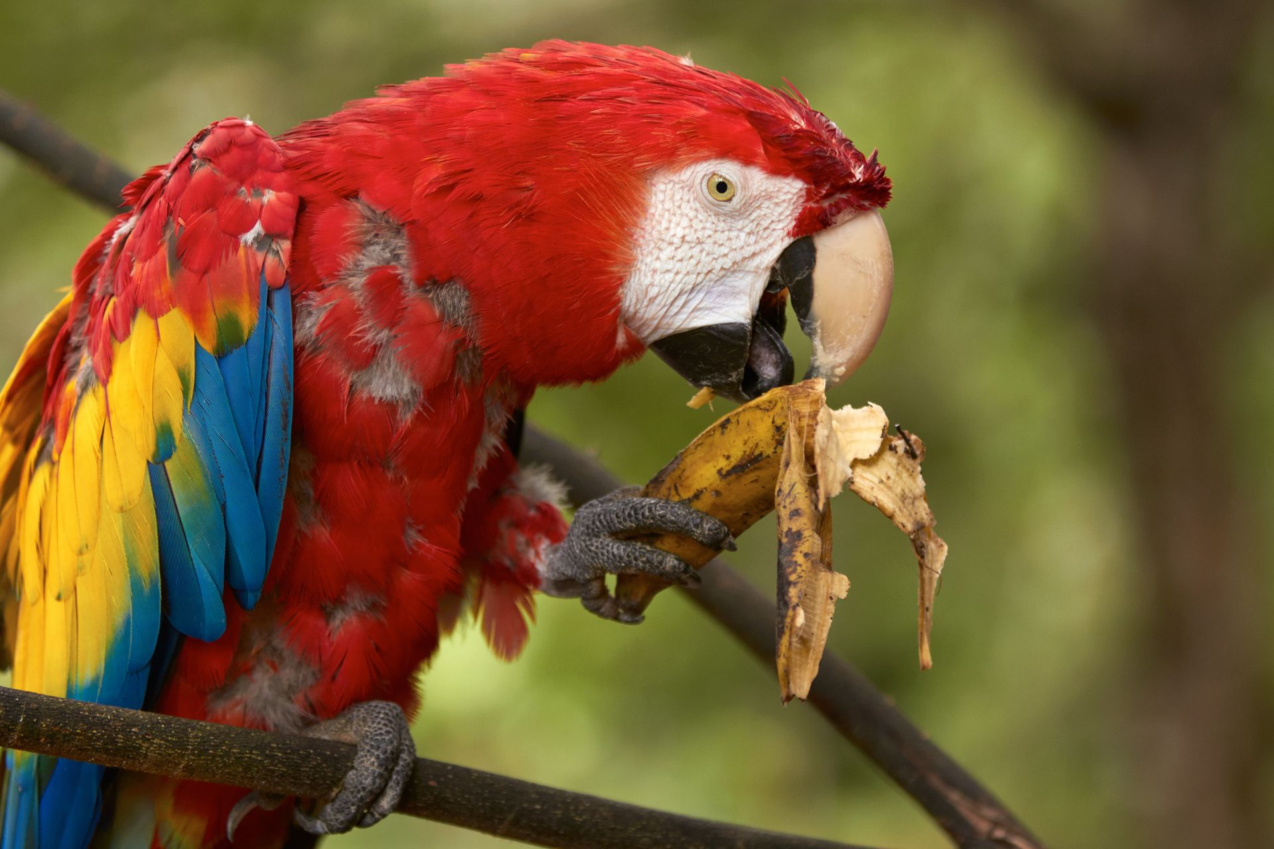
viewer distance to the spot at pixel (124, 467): 52.7 centimeters
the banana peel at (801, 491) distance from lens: 48.4 centimeters
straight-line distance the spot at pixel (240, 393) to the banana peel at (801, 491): 16.8 centimeters
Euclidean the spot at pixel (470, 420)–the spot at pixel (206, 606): 9.6 centimeters
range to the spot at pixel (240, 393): 52.5 centimeters
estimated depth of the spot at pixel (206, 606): 52.7 centimeters
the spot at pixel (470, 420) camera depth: 55.3 centimeters
